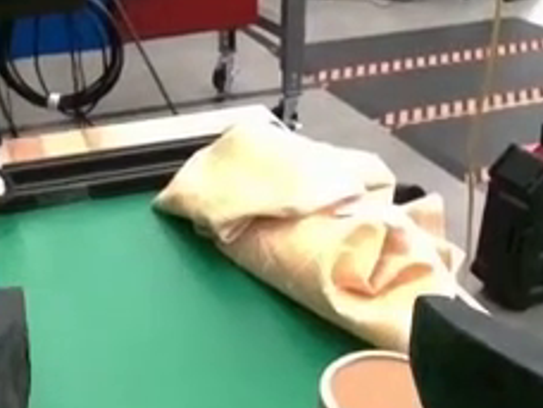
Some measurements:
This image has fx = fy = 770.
Is point 425,41 nearer the camera than point 346,294, or is it the reverse? point 346,294
Work out how far point 389,75 is from the camera's viewpoint. Measure in m. 3.54
Judging from the image, how far is point 320,103 from point 86,82 in m? 1.68
Say the depth of point 463,96. Measure in m. 3.35
Depth to point 232,60, please. Measure in m. 3.43
Estimate depth: point 320,103. Measure in m. 3.25
I need to know if point 86,82 is closer than 4 metres to the camera. Reply YES or NO. YES.
What's the 3D distance point 389,75 to point 346,294 in m? 3.09
